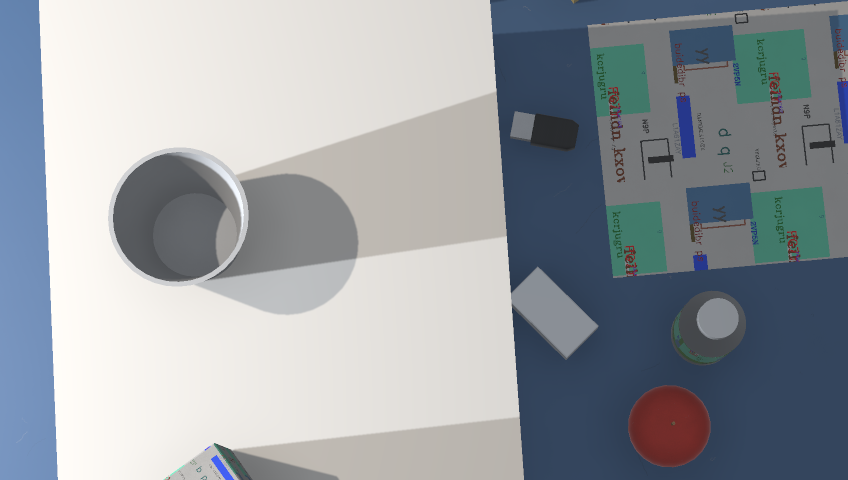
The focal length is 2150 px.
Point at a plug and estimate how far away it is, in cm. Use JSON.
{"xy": [545, 131], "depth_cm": 173.3}
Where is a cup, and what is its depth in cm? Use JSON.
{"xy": [178, 217], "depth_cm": 140.1}
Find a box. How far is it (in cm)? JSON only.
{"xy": [552, 313], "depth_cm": 170.6}
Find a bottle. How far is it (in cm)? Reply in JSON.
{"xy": [708, 328], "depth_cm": 160.1}
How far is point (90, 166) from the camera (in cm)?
141.1
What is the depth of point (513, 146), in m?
1.75
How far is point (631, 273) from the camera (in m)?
1.73
